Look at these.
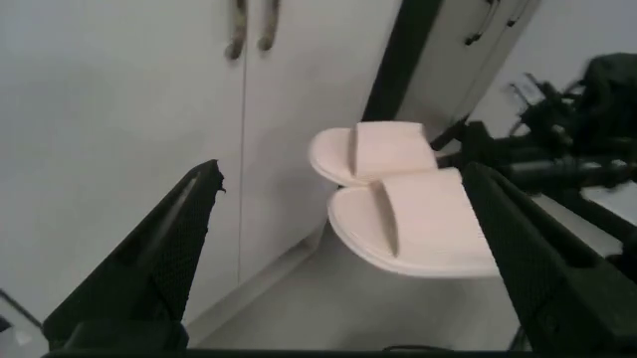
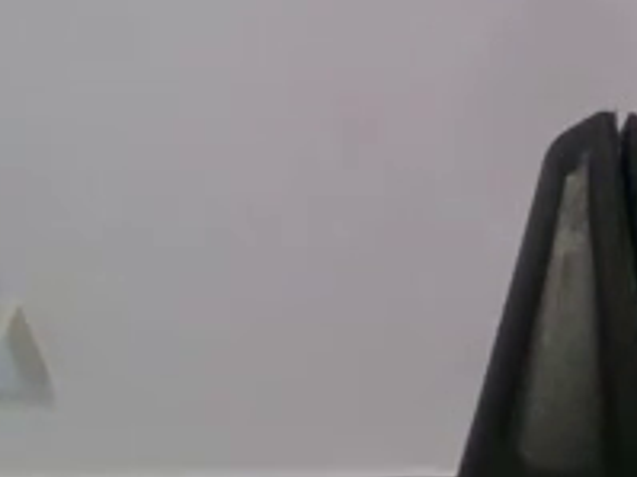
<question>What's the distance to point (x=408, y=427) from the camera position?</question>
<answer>about 86.5 centimetres</answer>
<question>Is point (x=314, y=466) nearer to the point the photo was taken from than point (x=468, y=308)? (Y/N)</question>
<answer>N</answer>
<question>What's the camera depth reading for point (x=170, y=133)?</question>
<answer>about 69.6 centimetres</answer>
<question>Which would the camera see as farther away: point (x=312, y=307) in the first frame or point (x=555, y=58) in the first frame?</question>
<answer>point (x=555, y=58) in the first frame</answer>
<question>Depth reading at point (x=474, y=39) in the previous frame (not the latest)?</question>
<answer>about 89.7 centimetres</answer>
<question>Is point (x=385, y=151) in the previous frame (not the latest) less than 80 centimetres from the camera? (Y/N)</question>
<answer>Y</answer>
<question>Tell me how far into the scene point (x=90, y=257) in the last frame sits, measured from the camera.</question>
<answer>about 77.5 centimetres</answer>
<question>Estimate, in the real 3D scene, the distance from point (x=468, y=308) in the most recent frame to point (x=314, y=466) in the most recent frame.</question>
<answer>about 22.9 centimetres</answer>
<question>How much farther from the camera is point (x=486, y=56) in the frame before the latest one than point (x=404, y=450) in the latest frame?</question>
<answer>20.8 centimetres</answer>
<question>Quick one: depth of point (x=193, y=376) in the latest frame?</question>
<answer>about 85.0 centimetres</answer>
